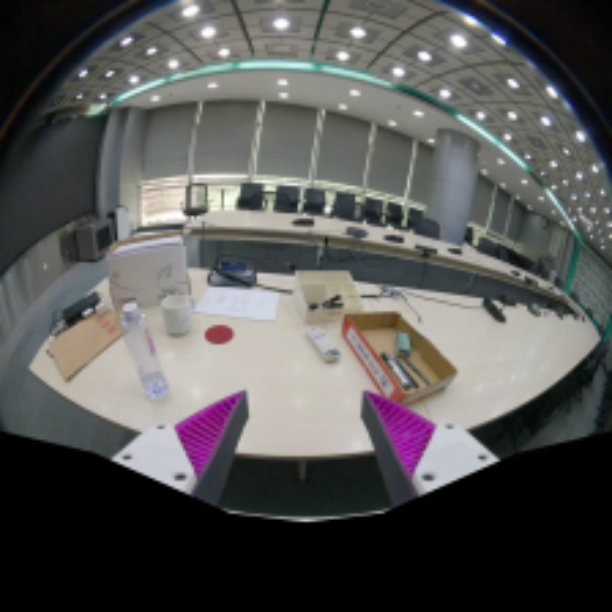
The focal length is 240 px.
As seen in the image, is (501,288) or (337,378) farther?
(501,288)

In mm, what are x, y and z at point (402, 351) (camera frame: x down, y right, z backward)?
(144, 296, -691)

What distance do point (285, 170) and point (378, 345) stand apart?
16.824 feet

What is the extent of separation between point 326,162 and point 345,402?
18.168ft

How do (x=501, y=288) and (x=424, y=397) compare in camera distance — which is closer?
(x=424, y=397)

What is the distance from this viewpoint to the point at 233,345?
0.661 metres

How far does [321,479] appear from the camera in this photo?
1.123m

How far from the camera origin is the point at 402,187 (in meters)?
5.371

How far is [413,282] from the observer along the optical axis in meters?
2.385

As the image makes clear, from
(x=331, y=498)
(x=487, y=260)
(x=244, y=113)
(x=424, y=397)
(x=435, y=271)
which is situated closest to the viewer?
(x=424, y=397)

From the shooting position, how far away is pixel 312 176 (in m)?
4.926

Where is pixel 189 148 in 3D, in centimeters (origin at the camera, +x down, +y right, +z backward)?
(-341.9, -258.0, -389.8)

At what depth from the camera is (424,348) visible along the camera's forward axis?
697 millimetres

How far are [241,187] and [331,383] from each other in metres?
4.804

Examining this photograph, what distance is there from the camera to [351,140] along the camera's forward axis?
4.571 m

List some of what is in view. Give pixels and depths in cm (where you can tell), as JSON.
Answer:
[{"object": "slim pinkish bottle", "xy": [143, 351], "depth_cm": 38.1}, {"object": "white mug", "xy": [178, 318], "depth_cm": 61.8}, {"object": "long pale table", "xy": [274, 383], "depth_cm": 56.1}, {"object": "open cardboard box", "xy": [400, 353], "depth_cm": 69.4}, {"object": "smaller box", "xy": [326, 293]}]

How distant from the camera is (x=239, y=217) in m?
2.361

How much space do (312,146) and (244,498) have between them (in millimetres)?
5891
